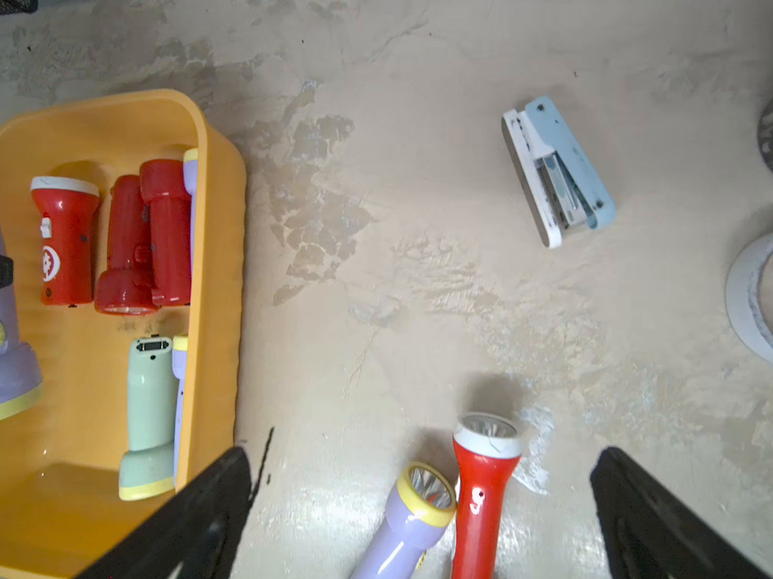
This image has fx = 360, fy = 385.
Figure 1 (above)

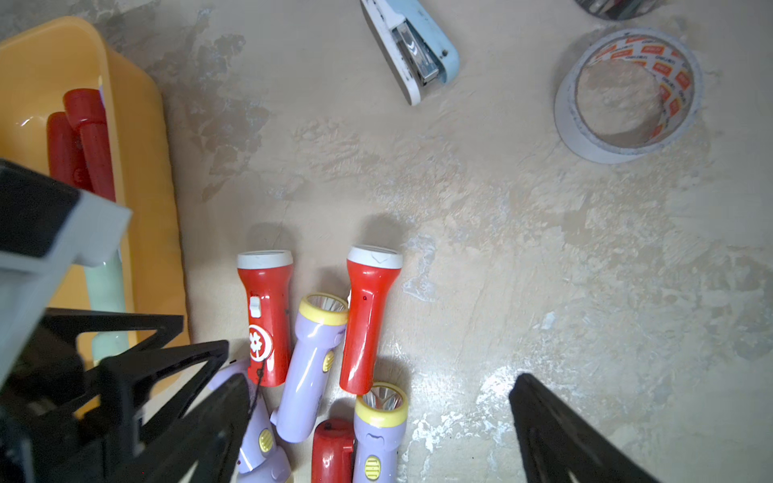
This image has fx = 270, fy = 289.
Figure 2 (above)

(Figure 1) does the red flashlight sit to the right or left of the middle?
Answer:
Left.
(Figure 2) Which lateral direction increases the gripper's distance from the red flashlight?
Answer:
Right.
